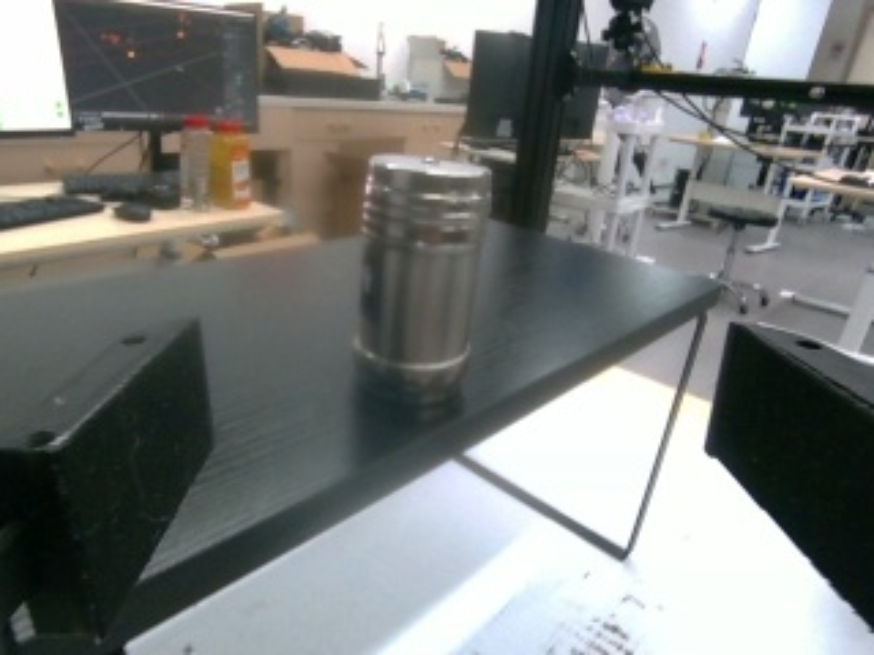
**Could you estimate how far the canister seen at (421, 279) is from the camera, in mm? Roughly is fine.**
The canister seen at (421, 279) has a depth from the camera of 187mm.

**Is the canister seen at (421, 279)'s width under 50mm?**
yes

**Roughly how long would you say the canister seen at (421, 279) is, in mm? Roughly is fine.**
The longest visible dimension of the canister seen at (421, 279) is 78mm.

